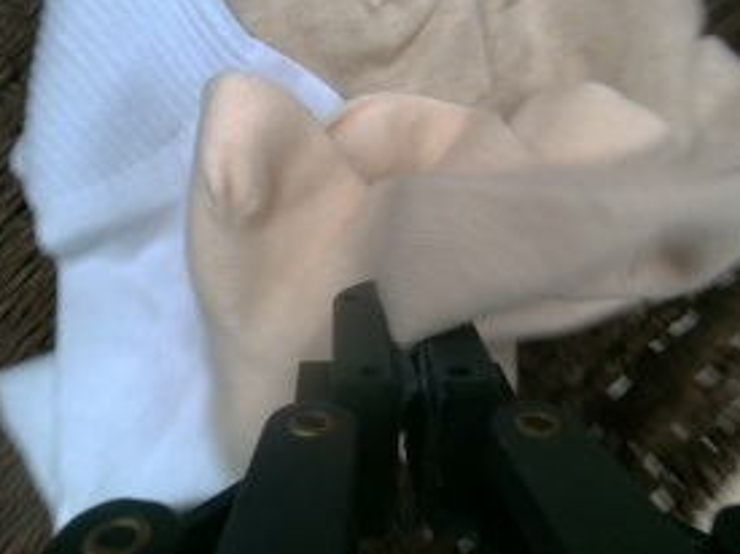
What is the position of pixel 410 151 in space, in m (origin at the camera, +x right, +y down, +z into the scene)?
(0.010, -0.032, 0.150)

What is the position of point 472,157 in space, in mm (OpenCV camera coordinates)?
(24, -29, 144)

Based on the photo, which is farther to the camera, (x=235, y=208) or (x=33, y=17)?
(x=33, y=17)

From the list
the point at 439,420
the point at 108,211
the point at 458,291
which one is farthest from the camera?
the point at 108,211

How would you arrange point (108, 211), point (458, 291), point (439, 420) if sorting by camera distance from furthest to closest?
point (108, 211) > point (458, 291) > point (439, 420)

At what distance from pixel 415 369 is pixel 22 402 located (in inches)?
4.57

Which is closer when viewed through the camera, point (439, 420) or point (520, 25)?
point (439, 420)

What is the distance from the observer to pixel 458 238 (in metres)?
0.104

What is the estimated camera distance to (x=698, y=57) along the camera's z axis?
16.1 centimetres

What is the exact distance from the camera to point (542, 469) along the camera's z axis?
6.4cm

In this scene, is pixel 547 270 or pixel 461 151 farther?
pixel 461 151

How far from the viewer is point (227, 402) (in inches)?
5.66

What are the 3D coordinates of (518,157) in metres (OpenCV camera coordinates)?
(0.035, -0.028, 0.141)

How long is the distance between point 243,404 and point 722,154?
0.473 ft

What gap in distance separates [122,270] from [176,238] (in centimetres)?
1.7

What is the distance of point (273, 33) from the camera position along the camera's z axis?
0.143m

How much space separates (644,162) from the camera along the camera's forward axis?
142 millimetres

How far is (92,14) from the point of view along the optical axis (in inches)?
5.27

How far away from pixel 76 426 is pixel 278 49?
0.365ft

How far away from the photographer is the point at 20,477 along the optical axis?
6.23 inches

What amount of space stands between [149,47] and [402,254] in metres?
0.084

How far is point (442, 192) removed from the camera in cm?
10.8

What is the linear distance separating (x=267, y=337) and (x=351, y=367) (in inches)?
2.04
